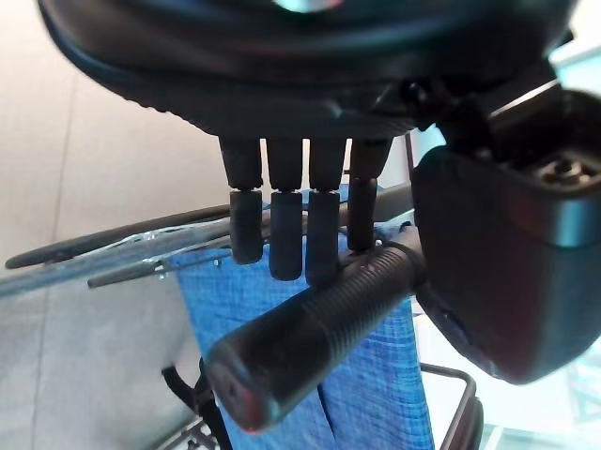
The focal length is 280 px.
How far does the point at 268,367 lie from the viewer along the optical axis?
8.2 centimetres

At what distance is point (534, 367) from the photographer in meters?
0.062

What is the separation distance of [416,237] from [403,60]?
3.34 inches

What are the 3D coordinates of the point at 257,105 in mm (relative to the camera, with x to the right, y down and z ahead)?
(-12, -27, 59)

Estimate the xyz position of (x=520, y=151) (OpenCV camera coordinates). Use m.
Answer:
(0.037, -0.015, 0.051)

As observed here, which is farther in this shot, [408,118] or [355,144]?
[355,144]

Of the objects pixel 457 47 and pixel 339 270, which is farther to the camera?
pixel 339 270

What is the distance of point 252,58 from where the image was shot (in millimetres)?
47

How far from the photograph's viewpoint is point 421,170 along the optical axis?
0.066 m

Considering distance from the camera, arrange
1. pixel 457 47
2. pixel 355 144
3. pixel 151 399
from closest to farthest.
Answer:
pixel 457 47, pixel 355 144, pixel 151 399

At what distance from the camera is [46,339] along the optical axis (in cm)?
61.5

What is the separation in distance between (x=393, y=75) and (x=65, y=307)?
859mm

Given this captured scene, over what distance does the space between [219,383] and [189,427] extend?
0.996 metres

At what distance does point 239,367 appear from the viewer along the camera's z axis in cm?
8.1

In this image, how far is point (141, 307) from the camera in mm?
784

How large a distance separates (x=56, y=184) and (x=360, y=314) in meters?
0.815

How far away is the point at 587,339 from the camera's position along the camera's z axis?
0.191 feet

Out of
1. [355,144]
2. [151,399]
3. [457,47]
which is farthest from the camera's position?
[151,399]

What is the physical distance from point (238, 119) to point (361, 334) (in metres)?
0.080

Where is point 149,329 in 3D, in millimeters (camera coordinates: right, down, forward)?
(-462, 266, 797)

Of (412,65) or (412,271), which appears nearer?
(412,65)

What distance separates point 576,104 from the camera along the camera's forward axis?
1.92 inches

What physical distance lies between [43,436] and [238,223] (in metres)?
0.835
